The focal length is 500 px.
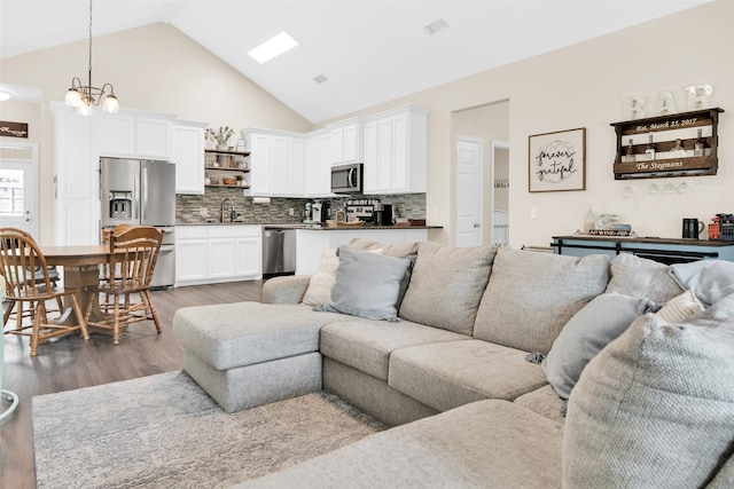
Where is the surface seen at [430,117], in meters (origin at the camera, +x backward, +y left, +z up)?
(-6.71, -0.85, 1.71)

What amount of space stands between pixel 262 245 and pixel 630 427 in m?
7.35

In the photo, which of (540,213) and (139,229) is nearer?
(139,229)

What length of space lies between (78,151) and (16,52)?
152 centimetres

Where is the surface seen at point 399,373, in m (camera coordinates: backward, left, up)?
(-2.18, -0.14, -0.57)

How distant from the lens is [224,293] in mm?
6566

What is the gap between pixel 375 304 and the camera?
2.94 m

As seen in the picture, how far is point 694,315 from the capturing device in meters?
1.27

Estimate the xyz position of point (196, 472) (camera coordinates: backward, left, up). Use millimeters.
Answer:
(-1974, 672, -900)

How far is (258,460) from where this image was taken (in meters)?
2.07

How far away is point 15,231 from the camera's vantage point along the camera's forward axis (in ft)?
11.8

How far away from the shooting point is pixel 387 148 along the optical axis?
6.94 meters

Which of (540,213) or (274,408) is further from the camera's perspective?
(540,213)

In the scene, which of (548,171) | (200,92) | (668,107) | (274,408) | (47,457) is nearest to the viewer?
(47,457)

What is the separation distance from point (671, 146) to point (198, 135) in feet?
20.0

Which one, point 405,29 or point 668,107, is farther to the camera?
point 405,29

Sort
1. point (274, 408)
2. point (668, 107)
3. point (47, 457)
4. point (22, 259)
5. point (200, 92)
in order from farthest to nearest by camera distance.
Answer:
point (200, 92)
point (668, 107)
point (22, 259)
point (274, 408)
point (47, 457)

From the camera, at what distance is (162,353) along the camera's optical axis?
3717 millimetres

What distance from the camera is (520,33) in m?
5.16

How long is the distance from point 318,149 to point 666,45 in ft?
17.1

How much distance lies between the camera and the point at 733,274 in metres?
1.69

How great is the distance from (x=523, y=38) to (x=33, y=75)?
619 cm

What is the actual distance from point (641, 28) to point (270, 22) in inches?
172
